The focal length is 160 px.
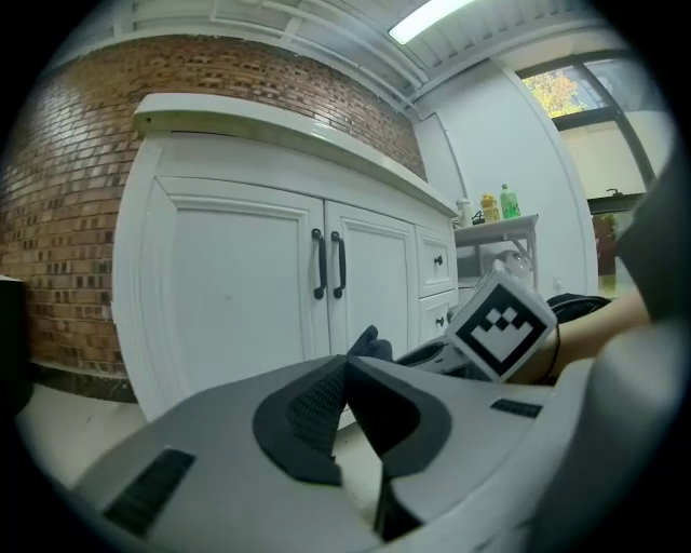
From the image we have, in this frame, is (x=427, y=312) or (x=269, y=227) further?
(x=427, y=312)

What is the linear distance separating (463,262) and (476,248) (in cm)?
16.9

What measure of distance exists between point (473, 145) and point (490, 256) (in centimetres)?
116.8

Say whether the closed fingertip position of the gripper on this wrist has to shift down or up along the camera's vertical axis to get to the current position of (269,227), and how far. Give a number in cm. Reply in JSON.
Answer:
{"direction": "up", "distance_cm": 13.2}

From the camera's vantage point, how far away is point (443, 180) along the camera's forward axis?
57.52 inches

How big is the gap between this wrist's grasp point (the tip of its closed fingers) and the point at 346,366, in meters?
0.017

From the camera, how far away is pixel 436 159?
1.480 meters

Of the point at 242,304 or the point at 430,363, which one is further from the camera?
the point at 242,304

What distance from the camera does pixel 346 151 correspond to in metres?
0.294

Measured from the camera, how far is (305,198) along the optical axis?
0.943 feet

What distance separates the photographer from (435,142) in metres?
1.448

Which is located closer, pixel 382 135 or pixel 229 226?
pixel 229 226

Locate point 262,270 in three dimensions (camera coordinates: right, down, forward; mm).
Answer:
(-132, -5, 247)

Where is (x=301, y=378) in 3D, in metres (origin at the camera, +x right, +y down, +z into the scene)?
(-0.022, 0.053, 0.073)

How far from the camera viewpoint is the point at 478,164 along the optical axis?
1142 mm

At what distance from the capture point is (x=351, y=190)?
0.348 m

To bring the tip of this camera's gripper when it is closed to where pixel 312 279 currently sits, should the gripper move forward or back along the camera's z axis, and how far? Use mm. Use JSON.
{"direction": "forward", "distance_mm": 182}

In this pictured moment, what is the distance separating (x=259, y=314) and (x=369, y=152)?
1.342ft

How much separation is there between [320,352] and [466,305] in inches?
10.41

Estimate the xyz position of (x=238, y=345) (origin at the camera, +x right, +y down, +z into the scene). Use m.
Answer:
(-0.167, 0.112, 0.216)

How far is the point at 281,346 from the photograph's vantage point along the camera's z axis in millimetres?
255

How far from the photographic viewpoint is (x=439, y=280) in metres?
0.566

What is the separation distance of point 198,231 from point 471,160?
6.847 ft

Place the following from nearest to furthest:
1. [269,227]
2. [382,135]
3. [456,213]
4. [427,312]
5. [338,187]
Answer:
[269,227] → [338,187] → [427,312] → [456,213] → [382,135]

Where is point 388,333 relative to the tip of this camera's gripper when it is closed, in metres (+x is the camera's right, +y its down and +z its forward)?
(0.103, 0.099, 0.287)

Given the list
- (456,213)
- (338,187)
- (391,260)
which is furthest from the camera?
(456,213)

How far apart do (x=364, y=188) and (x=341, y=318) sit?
1.005ft
